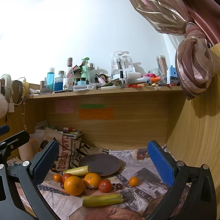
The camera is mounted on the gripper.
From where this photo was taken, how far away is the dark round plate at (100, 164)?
The depth of the dark round plate at (100, 164) is 17.6 inches.
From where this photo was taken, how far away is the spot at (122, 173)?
The depth of the spot at (122, 173) is 15.2 inches.
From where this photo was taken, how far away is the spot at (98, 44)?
The depth of the spot at (98, 44) is 22.6 inches.
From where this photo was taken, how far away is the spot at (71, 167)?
The depth of the spot at (71, 167) is 16.4 inches.
